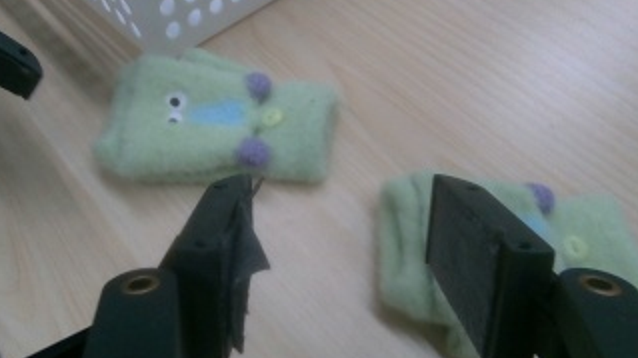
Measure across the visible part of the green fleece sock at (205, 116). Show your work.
True size ≈ 11.4 cm
Endpoints: (111, 116), (335, 116)
Apparent size = 335 - 111 = 224 px
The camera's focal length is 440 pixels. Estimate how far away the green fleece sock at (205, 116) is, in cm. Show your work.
Depth = focal length * true size / apparent size = 440 * 11.4 / 224 = 22.4 cm
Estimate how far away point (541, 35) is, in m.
0.269
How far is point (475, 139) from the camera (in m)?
0.228
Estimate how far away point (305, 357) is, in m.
0.174
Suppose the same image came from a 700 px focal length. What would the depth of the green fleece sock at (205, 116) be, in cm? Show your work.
Depth = focal length * true size / apparent size = 700 * 11.4 / 224 = 35.6 cm
